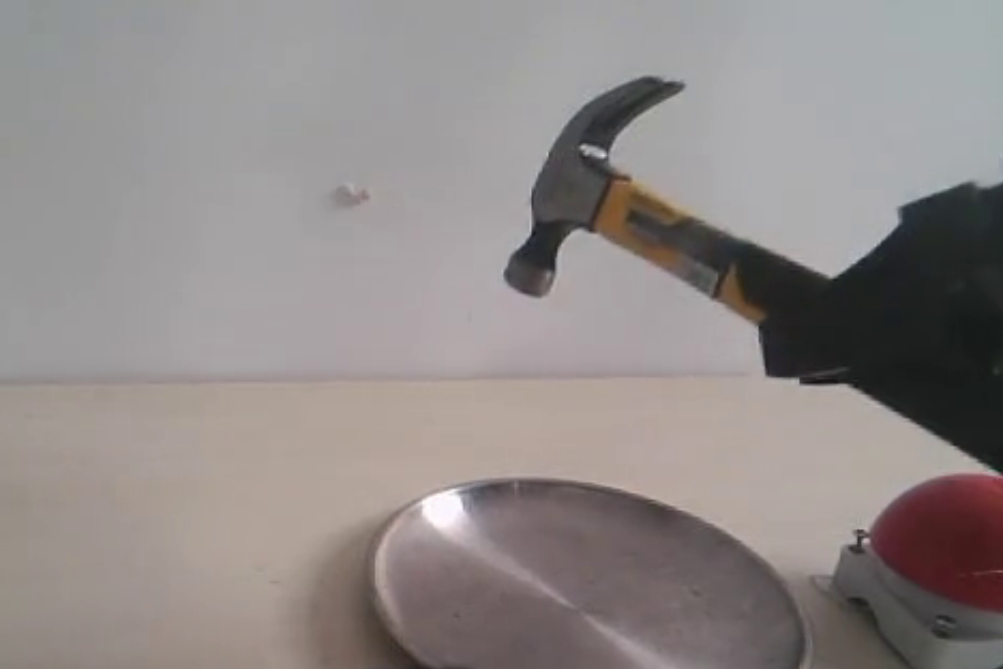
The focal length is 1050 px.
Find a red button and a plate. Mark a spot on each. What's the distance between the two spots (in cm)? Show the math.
Red button: pixel (974, 541), depth ~ 46.7 cm
Plate: pixel (611, 616), depth ~ 49.1 cm
Gap in the image plane ~ 15.8 cm
Depth gap = 49.1 - 46.7 = 2.4 cm
Total distance = sqrt(gap in the image plane**2 + depth gap**2) = sqrt(15.8**2 + 2.4**2) = 16.0 cm
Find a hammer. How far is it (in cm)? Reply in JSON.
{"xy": [626, 219], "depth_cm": 37.7}
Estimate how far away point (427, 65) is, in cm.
62.7
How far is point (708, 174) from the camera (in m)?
0.702
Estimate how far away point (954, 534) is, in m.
0.473
